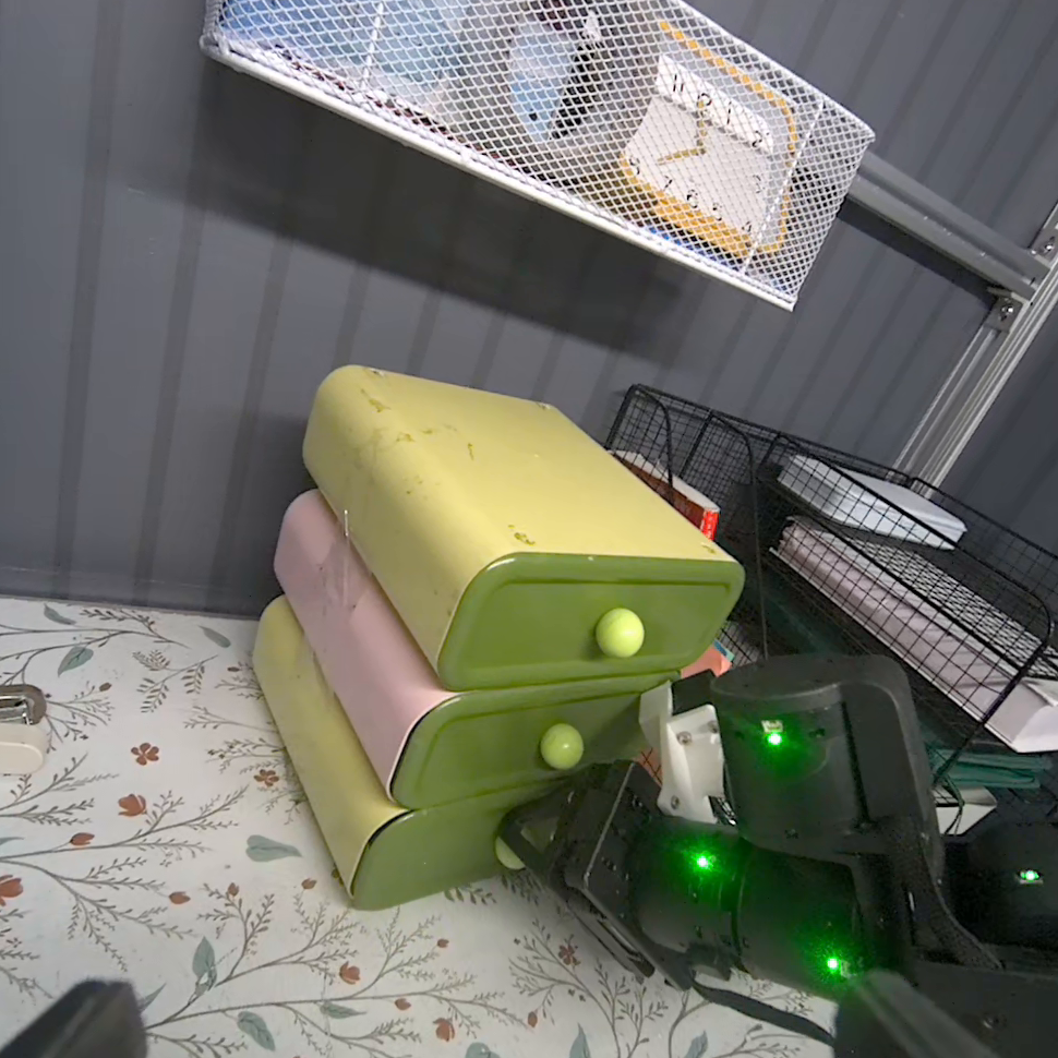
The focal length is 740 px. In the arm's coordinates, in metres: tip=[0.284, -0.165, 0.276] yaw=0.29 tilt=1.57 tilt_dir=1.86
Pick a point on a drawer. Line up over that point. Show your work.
Drawer: at (545, 574)
Going straight down, the gripper lands: below the image
Error right in the image ≈ 0.044 m
Error up in the image ≈ 0.232 m
Image right, in the arm's axes = (cos(yaw), sin(yaw)) = (cos(0.29), sin(0.29)) = (0.958, 0.286)
Image up, in the arm's axes = (-sin(yaw), cos(yaw)) = (-0.286, 0.958)
Move = error right × image right + error up × image up = 0.044 × (0.958, 0.286) + 0.232 × (-0.286, 0.958) = (-0.024, 0.235) m
New position = tip + move = (0.284, -0.165) + (-0.024, 0.235) = (0.260, 0.070) m
Length of the move = √((-0.024)² + 0.235²) = 0.236 m
Lined up already (within 0.02 m)? 0.236 ≥ 0.02, so no
